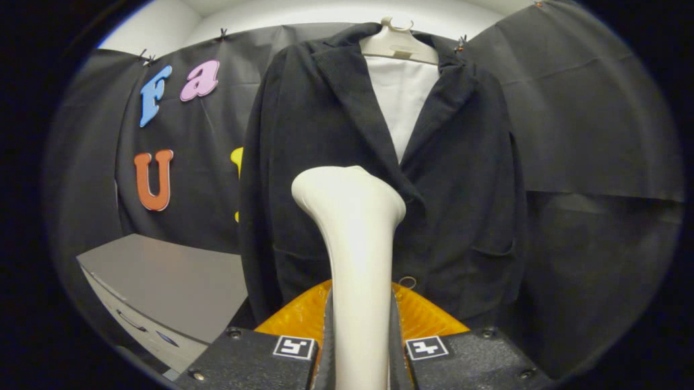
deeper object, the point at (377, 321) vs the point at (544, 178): The point at (544, 178).
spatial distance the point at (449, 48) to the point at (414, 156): 25.0 cm.
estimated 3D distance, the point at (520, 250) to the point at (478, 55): 82.9 cm.
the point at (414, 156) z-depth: 24.3 cm.
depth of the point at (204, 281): 32.1 cm.
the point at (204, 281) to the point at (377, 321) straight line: 39.4 cm.
